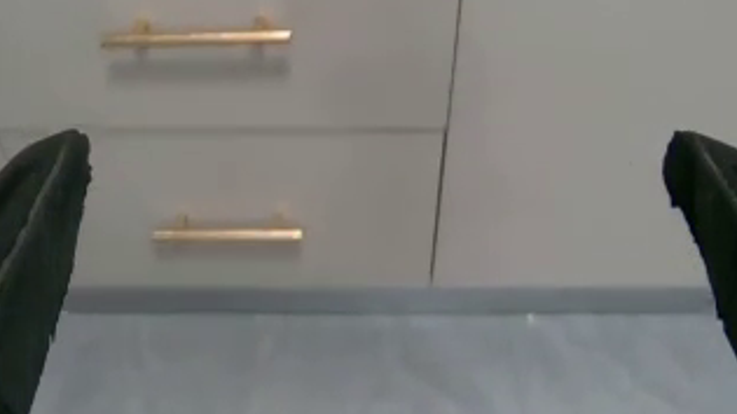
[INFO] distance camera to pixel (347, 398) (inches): 32
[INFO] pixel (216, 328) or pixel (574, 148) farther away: pixel (216, 328)
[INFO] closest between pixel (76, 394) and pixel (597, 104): pixel (597, 104)
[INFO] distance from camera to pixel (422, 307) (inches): 35
